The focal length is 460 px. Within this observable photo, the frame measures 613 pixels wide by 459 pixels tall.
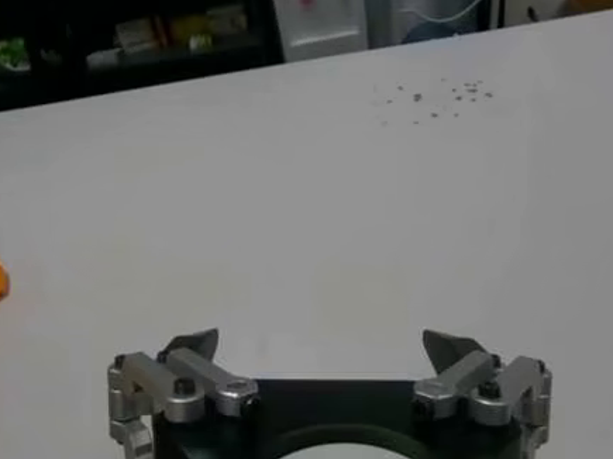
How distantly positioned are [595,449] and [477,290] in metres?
0.103

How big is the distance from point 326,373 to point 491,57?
0.429 meters

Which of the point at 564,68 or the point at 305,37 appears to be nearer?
the point at 564,68

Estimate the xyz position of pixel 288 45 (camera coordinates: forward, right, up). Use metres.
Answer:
(1.604, -0.065, 0.642)

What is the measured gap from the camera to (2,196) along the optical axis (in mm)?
482

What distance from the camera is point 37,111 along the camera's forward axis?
0.645 metres

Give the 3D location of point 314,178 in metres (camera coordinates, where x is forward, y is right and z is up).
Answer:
(0.407, 0.007, 0.045)

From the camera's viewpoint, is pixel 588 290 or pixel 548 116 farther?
pixel 548 116

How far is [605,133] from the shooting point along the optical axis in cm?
38.3

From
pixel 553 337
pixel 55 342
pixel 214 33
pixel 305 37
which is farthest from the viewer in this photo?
pixel 214 33

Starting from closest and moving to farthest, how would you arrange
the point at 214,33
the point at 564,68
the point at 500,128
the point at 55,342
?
1. the point at 55,342
2. the point at 500,128
3. the point at 564,68
4. the point at 214,33

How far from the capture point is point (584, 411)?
0.225 m

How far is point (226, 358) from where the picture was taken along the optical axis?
283 mm

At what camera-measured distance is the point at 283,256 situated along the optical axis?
1.117ft

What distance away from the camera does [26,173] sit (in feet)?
1.676

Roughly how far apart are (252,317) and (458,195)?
0.183m

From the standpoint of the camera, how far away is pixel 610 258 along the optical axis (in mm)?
289

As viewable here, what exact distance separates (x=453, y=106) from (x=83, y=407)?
404 millimetres

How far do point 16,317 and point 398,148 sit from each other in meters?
0.341

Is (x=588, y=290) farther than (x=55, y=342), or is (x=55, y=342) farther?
(x=55, y=342)

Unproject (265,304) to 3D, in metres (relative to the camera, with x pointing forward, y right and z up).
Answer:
(0.310, -0.028, -0.050)

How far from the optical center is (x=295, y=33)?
5.198ft

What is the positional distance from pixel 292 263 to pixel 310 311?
47mm
